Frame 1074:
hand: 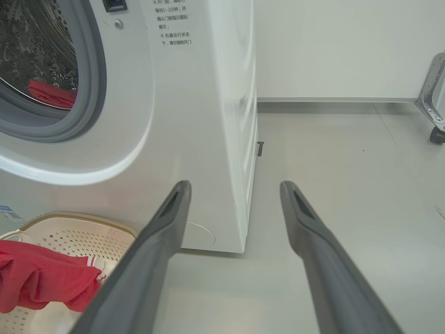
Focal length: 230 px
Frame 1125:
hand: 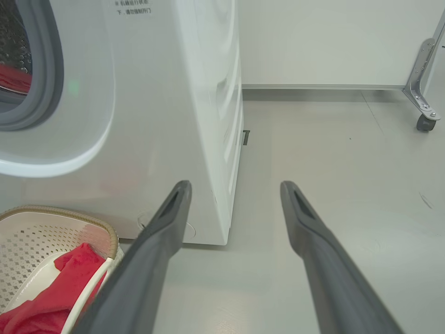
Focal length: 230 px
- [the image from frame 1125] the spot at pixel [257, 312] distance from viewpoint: 36.6 centimetres
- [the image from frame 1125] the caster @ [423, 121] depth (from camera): 64.7 centimetres
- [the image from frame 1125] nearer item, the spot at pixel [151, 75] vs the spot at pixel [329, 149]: the spot at pixel [151, 75]
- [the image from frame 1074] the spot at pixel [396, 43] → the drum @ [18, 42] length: 95.7 centimetres
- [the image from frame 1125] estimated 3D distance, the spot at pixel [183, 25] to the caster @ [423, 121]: 77.8 centimetres
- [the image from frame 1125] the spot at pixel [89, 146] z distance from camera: 30.1 centimetres
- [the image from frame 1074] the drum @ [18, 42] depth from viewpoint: 47.2 centimetres
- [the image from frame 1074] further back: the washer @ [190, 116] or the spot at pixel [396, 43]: the spot at pixel [396, 43]
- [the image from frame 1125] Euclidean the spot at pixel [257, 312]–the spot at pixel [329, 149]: 46.4 centimetres
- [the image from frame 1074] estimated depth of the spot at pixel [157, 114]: 25.2 centimetres
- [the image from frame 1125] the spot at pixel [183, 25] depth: 17.9 centimetres
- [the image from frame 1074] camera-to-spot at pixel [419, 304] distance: 36.6 centimetres
